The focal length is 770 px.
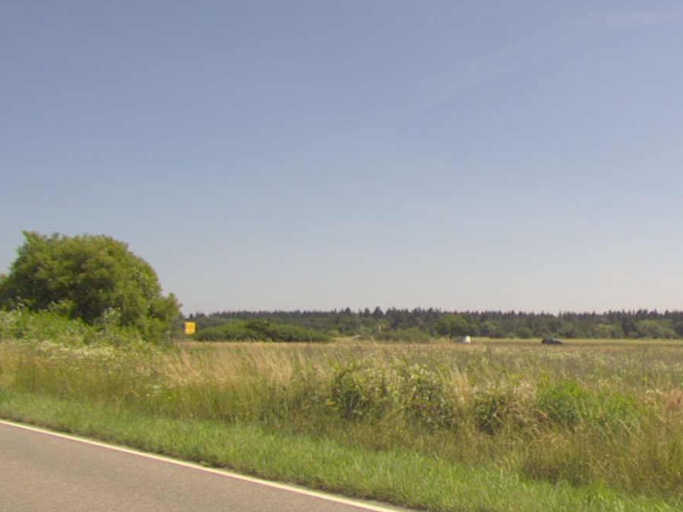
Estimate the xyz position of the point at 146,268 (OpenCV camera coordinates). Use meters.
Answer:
(-8.86, 0.64, 38.01)

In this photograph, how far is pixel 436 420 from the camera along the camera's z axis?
9.85 meters

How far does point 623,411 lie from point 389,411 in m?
3.21

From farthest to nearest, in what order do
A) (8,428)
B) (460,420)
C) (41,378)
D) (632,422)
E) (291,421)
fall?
(41,378)
(8,428)
(291,421)
(460,420)
(632,422)

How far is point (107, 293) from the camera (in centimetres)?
3576

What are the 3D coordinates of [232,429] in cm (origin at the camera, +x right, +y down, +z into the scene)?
(-162, 258, 1205)

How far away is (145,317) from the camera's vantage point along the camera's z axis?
121 ft

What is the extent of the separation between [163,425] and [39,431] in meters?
2.05

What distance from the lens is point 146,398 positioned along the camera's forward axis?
52.5 ft

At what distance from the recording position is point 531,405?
32.6 feet

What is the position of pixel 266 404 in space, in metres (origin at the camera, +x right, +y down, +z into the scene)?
(-1.19, 2.36, 12.82)

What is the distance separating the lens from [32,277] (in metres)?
36.4

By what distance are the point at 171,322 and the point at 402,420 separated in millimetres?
27758

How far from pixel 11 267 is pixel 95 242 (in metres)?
3.94

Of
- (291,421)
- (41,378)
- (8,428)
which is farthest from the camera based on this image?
(41,378)

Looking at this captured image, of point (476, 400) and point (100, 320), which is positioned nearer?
point (476, 400)

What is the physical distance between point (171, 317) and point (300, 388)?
26535mm

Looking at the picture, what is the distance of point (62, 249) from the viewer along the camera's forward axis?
36585 mm

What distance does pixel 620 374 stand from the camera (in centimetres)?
2630

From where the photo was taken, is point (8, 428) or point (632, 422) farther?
point (8, 428)

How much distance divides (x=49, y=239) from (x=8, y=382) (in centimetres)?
1779

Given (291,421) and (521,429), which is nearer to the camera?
(521,429)

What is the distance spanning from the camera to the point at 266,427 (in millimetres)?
12049
